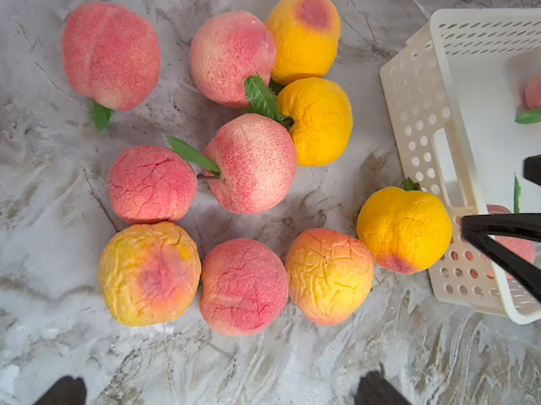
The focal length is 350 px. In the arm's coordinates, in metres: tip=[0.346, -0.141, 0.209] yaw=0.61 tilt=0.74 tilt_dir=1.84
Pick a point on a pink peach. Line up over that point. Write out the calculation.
Pink peach: at (245, 283)
Going straight down, the gripper lands at: (156, 323)
Gap right in the picture ≈ 0.058 m
Gap up in the picture ≈ 0.024 m
Picture right, in the arm's axes = (cos(yaw), sin(yaw)) = (cos(0.61), sin(0.61)) = (0.820, 0.573)
Picture up, in the arm's axes = (-sin(yaw), cos(yaw)) = (-0.573, 0.820)
Move = gap right * picture right + gap up * picture up = 0.058 * (0.820, 0.573) + 0.024 * (-0.573, 0.820) = (0.034, 0.053) m
Goal = tip + move = (0.346, -0.141) + (0.034, 0.053) = (0.380, -0.088) m
Length of the move = sqrt(0.034^2 + 0.053^2) = 0.063 m
Lined up to begin with (within 0.02 m)? 0.063 >= 0.02, so no
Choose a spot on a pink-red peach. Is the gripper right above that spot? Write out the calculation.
Pink-red peach: at (110, 40)
Going straight down, the gripper lands at: (156, 323)
Gap right in the picture ≈ -0.040 m
Gap up in the picture ≈ 0.175 m
Picture right, in the arm's axes = (cos(yaw), sin(yaw)) = (cos(0.61), sin(0.61)) = (0.820, 0.573)
Picture up, in the arm's axes = (-sin(yaw), cos(yaw)) = (-0.573, 0.820)
Move = gap right * picture right + gap up * picture up = -0.040 * (0.820, 0.573) + 0.175 * (-0.573, 0.820) = (-0.133, 0.121) m
Goal = tip + move = (0.346, -0.141) + (-0.133, 0.121) = (0.213, -0.020) m
Length of the move = sqrt((-0.133)^2 + 0.121^2) = 0.180 m
Lined up (within 0.02 m)? 0.180 >= 0.02, so no
